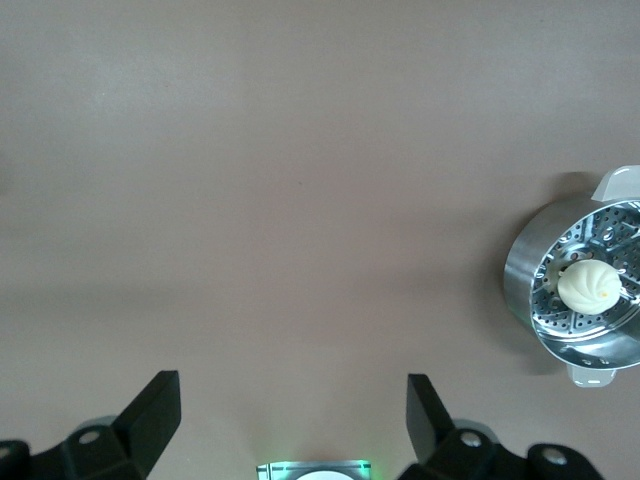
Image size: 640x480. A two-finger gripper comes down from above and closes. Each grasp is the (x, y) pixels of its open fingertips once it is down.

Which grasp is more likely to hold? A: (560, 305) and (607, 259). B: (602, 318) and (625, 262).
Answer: A

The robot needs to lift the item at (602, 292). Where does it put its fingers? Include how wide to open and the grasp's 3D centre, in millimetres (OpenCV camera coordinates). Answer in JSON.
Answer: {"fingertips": [[563, 307], [608, 260]], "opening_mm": 90, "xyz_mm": [380, 62, 553]}

